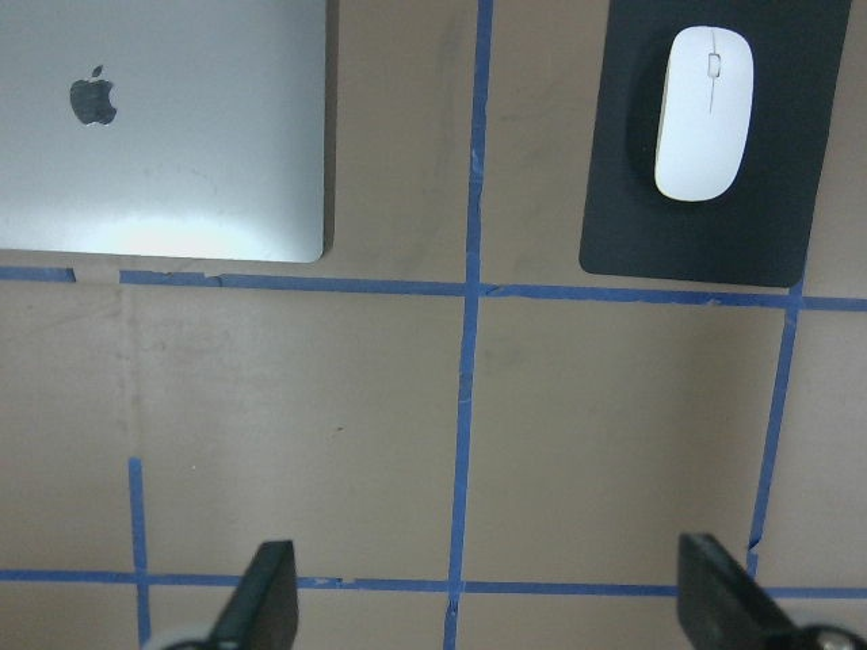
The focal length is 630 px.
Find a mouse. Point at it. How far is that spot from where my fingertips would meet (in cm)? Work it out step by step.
Where the fingertips would meet: pixel (482, 551), depth ≈ 16.0 cm
Mouse: pixel (706, 111), depth ≈ 41.2 cm
Forward = object depth - fingertip depth = 41.2 - 16.0 = 25.2 cm
Right of the fingertips ≈ 16.5 cm
Down from the fingertips ≈ -19.8 cm
Distance = √(forward² + right² + down²) = √(25.2² + 16.5² + (-19.8)²) = 36.0 cm
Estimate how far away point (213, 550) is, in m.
0.49
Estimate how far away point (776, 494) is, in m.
0.49
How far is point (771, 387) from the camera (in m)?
0.47
